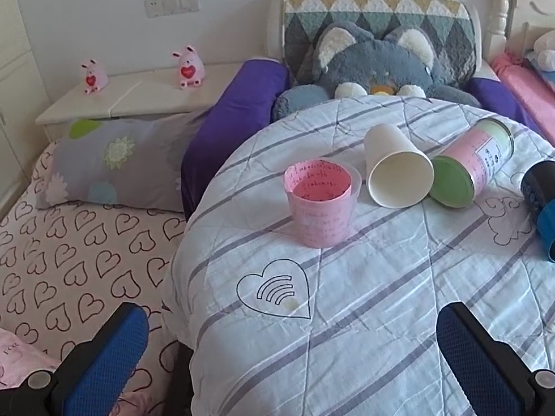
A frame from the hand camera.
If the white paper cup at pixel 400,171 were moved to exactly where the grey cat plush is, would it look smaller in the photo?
Yes
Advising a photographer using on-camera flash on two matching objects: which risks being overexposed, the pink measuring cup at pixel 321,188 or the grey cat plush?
The pink measuring cup
